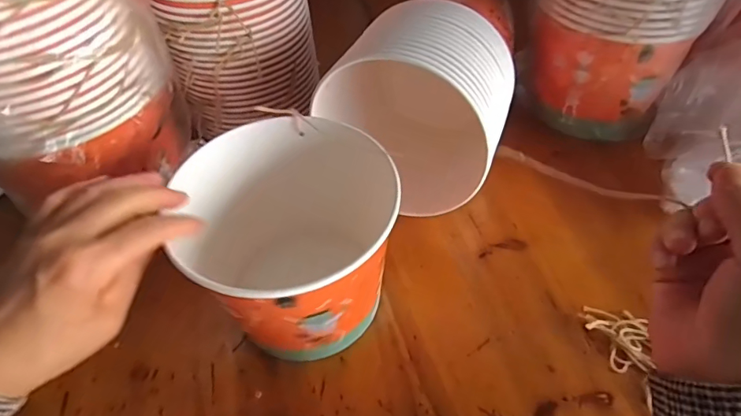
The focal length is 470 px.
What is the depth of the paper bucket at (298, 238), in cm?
37.9
